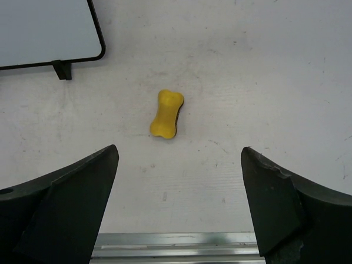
In the photo, the metal rail at <177, 247> is found to the left of the gripper.
